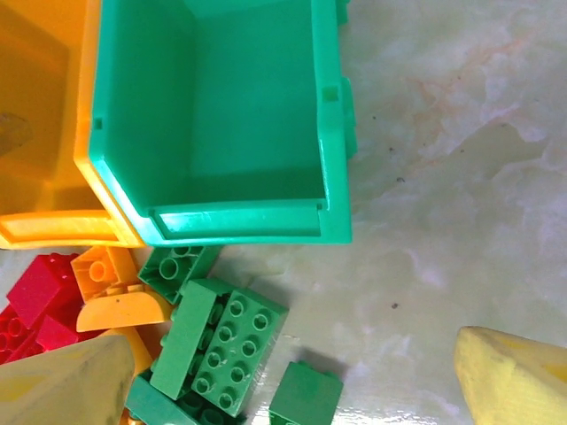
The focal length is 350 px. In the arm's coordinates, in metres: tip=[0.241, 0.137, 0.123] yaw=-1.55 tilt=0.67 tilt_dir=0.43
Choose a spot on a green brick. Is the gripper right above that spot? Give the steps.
Green brick: at (252, 319)
Spot straight below the gripper: (350, 307)
Gap right in the image ≈ -0.050 m
Gap up in the image ≈ -0.005 m
Image right, in the arm's axes = (cos(yaw), sin(yaw)) = (cos(-1.55), sin(-1.55)) = (0.021, -1.000)
Image up, in the arm's axes = (-sin(yaw), cos(yaw)) = (1.000, 0.021)
Move = gap right × image right + gap up × image up = -0.050 × (0.021, -1.000) + (-0.005) × (1.000, 0.021) = (-0.006, 0.050) m
New position = tip + move = (0.241, 0.137) + (-0.006, 0.050) = (0.235, 0.187) m
Length of the move = √((-0.006)² + 0.050²) = 0.050 m
Lined up (within 0.02 m)? 0.050 ≥ 0.02, so no
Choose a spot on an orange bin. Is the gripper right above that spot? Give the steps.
Orange bin: at (56, 201)
Spot straight below the gripper: (350, 307)
Gap right in the image ≈ -0.218 m
Gap up in the image ≈ 0.078 m
Image right, in the arm's axes = (cos(yaw), sin(yaw)) = (cos(-1.55), sin(-1.55)) = (0.021, -1.000)
Image up, in the arm's axes = (-sin(yaw), cos(yaw)) = (1.000, 0.021)
Move = gap right × image right + gap up × image up = -0.218 × (0.021, -1.000) + 0.078 × (1.000, 0.021) = (0.073, 0.220) m
New position = tip + move = (0.241, 0.137) + (0.073, 0.220) = (0.314, 0.357) m
Length of the move = √(0.073² + 0.220²) = 0.232 m
Lined up (within 0.02 m)? 0.232 ≥ 0.02, so no
